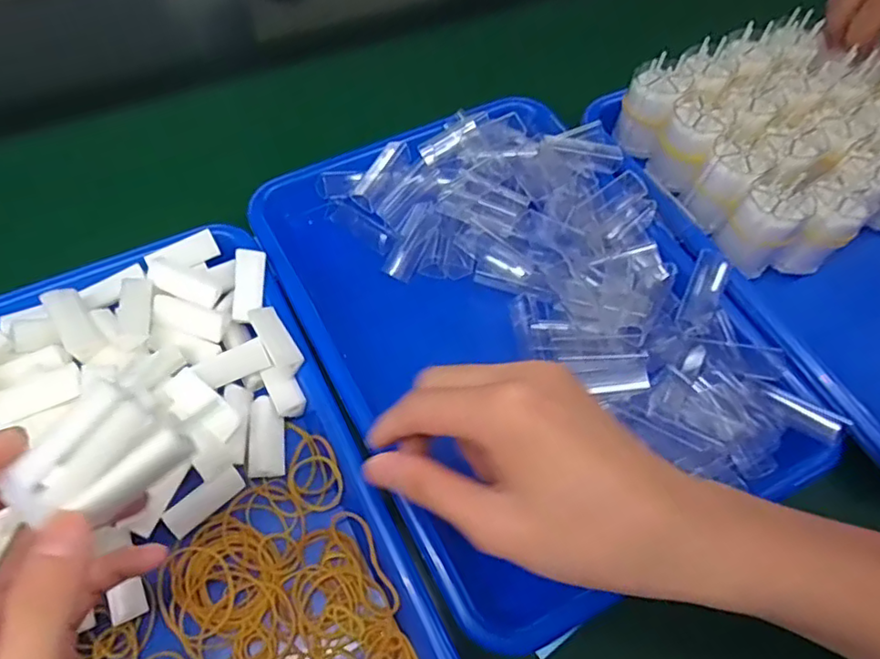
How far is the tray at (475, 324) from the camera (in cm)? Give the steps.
Opposite edges: (322, 160), (612, 605)
True size ≈ 34.2 cm
Size in the image = √((612 − 322)² + (605 − 160)²) = 531 px
Focal length ≈ 610 px
Depth = focal length × true size ÷ size in the image = 610 × 34.2 ÷ 531 = 39.3 cm
